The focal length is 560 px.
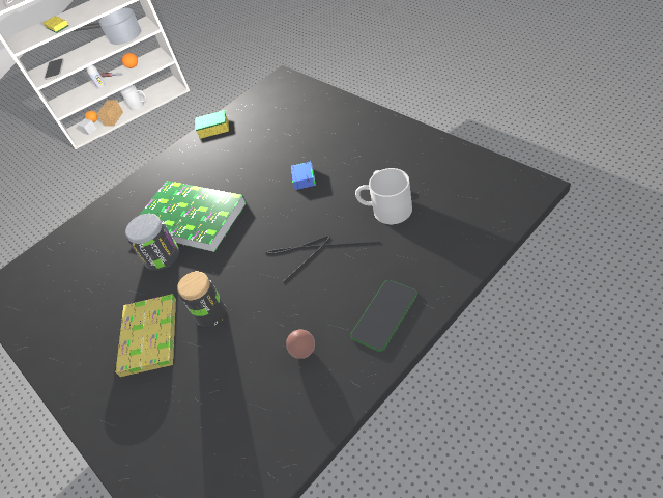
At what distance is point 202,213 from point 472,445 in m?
0.978

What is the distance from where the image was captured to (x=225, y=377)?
112.8 cm

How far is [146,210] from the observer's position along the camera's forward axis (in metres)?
1.445

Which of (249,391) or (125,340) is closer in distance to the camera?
(249,391)

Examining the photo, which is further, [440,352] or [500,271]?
[500,271]

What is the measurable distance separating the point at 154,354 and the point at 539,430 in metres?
1.070

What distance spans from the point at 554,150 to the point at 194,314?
1678 mm

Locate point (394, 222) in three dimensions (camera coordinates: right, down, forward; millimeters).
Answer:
(144, -61, 1299)

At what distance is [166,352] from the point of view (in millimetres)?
1165

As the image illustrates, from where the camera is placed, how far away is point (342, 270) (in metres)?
1.246

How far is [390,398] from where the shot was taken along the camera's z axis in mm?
1715

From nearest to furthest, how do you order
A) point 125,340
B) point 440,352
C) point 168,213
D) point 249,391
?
1. point 249,391
2. point 125,340
3. point 168,213
4. point 440,352

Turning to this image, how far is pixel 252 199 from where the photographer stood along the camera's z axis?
1.444 meters

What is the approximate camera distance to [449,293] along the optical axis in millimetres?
1158

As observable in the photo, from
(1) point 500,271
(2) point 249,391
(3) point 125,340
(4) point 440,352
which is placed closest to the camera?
(2) point 249,391

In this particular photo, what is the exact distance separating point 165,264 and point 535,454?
110.2cm

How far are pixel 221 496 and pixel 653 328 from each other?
1.385 meters

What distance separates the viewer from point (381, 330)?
44.15 inches

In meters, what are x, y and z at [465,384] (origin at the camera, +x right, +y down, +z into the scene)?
(0.404, 0.407, 1.701)

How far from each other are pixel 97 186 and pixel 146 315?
64.03 inches

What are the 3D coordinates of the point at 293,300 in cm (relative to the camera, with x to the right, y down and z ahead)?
(-8.2, 11.1, 121.8)

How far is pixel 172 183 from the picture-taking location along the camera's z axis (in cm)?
149.5
